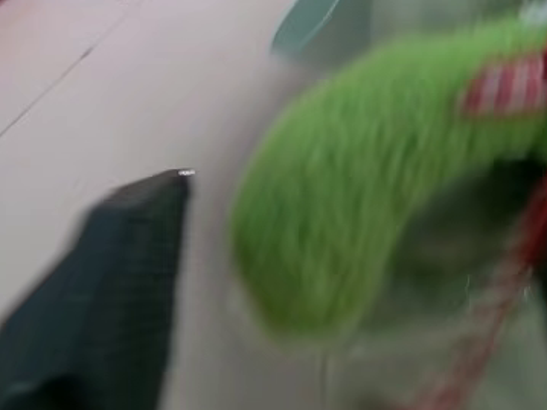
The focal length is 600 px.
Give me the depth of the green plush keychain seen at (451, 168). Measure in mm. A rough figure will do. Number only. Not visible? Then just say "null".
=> 82
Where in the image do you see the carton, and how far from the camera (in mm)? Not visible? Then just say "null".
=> null
